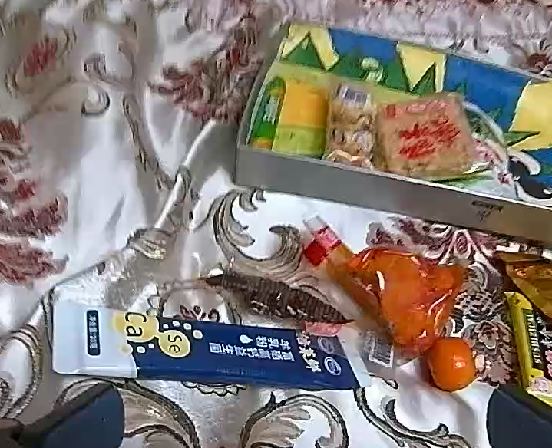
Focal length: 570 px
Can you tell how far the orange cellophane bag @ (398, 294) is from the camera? That's 12.7in.
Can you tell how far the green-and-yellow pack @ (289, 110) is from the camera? That's 19.6in.
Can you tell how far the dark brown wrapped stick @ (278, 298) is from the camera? That's 13.3in.
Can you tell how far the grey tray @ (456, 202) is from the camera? That's 15.5in.
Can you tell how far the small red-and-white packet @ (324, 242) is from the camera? That's 13.3in.
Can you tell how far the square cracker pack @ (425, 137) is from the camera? That's 17.2in.
